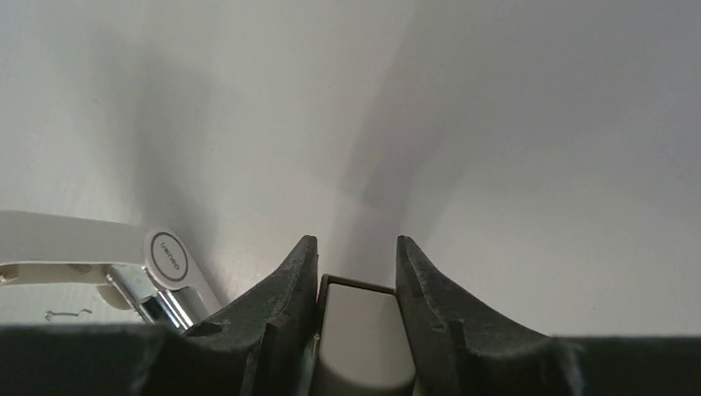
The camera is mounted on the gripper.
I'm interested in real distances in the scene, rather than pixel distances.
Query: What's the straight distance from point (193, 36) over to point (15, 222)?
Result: about 85 mm
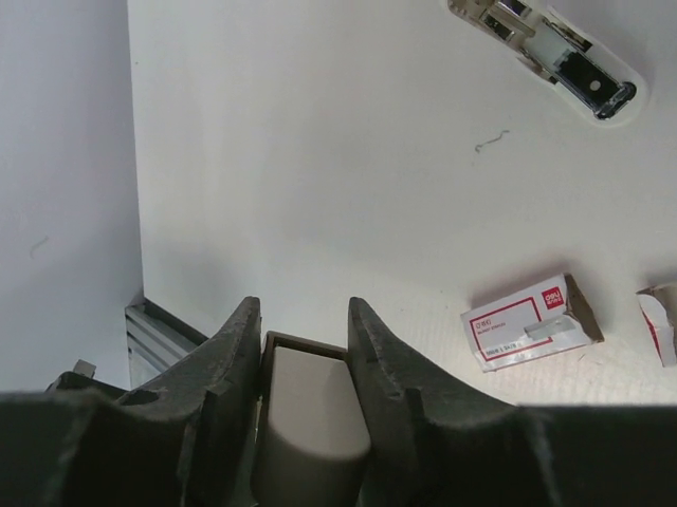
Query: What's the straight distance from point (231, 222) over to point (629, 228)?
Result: about 353 mm
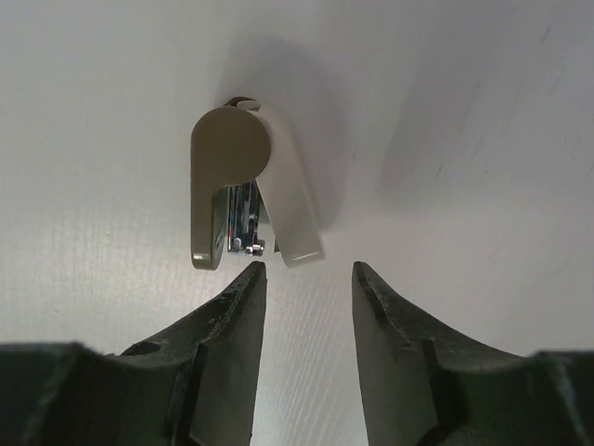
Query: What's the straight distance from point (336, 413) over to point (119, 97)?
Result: about 187 mm
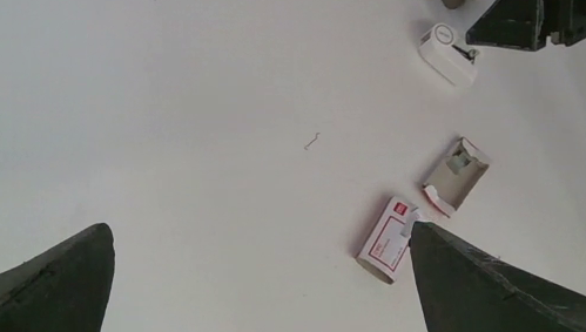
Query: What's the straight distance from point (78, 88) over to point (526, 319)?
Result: about 374 mm
